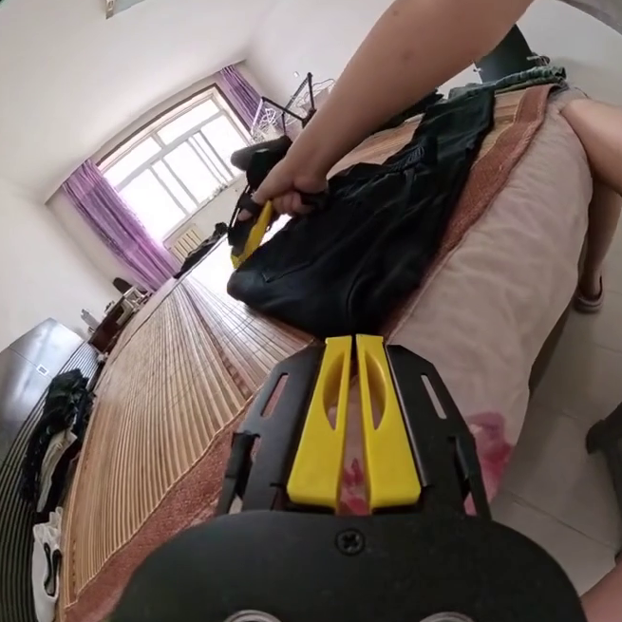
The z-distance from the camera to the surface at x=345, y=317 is 32.7 cm.
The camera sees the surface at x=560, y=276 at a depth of 31.6 cm.
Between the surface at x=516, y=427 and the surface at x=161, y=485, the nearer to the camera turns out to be the surface at x=516, y=427.
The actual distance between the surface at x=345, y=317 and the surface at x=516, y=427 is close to 28.4 cm.
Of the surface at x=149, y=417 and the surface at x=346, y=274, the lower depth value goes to the surface at x=346, y=274.
